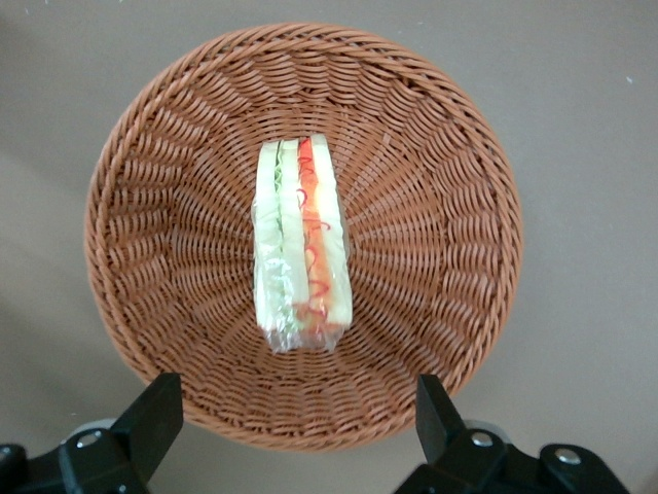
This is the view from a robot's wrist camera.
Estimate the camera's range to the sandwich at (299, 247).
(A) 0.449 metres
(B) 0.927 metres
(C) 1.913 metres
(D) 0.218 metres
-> (D)
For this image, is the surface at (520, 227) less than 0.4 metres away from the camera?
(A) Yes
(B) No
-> (A)
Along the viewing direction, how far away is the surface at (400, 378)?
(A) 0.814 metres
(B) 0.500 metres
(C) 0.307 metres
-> (C)
